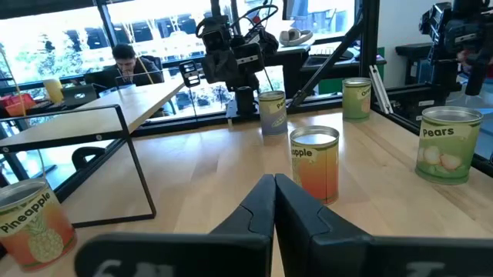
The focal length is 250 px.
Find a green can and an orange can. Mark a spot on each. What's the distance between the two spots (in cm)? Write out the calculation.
Green can: at (451, 123), depth ≈ 32.8 cm
Orange can: at (38, 238), depth ≈ 30.7 cm
Gap in the image plane ≈ 54.9 cm
Depth gap = 32.8 − 30.7 = 2.1 cm
Straight-line distance = √(gap in the image plane² + depth gap²) = √(54.9² + 2.1²) = 54.9 cm
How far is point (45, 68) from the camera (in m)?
2.663
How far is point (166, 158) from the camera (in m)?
0.582
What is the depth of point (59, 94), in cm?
208.8
